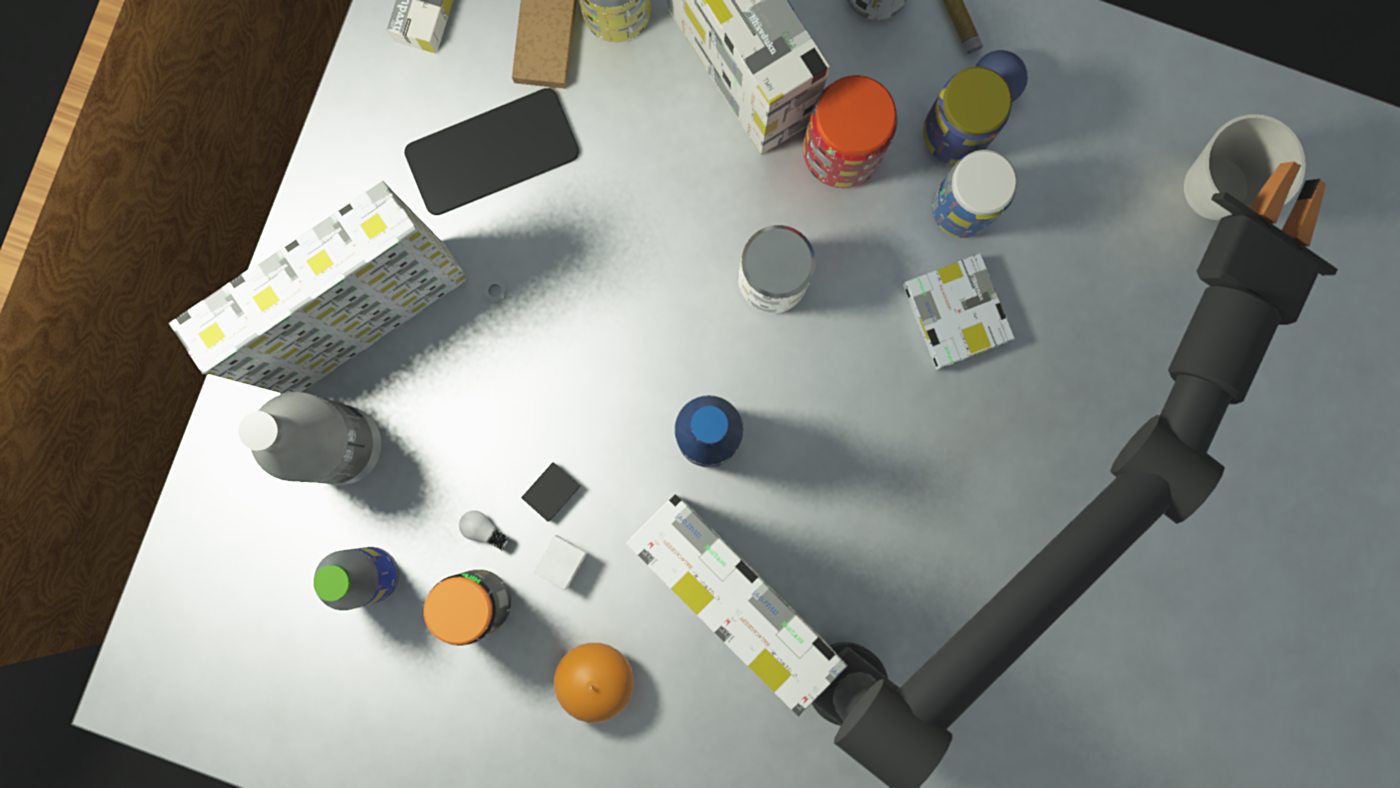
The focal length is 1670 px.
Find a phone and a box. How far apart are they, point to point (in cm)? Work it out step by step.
Phone: pixel (491, 152), depth ≈ 159.6 cm
Box: pixel (737, 604), depth ≈ 129.5 cm
Offset in the image plane ≈ 45.6 cm
Depth offset = 159.6 - 129.5 = 30.1 cm
Distance = √(offset in the image plane² + depth offset²) = √(45.6² + 30.1²) = 54.6 cm
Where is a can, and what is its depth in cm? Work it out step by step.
Pixel: (776, 268)
Opposite edges: (742, 252), (807, 285)
Span in the image = √((807 - 742)² + (285 - 252)²) = 73 px
Actual span ≈ 6.5 cm
Depth = focal length × actual span / span in the image = 1670 × 6.5 / 73 = 148.7 cm
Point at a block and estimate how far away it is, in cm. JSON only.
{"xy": [550, 491], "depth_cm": 156.4}
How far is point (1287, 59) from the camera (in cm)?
244.4
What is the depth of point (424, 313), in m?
1.594
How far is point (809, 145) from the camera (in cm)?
153.0
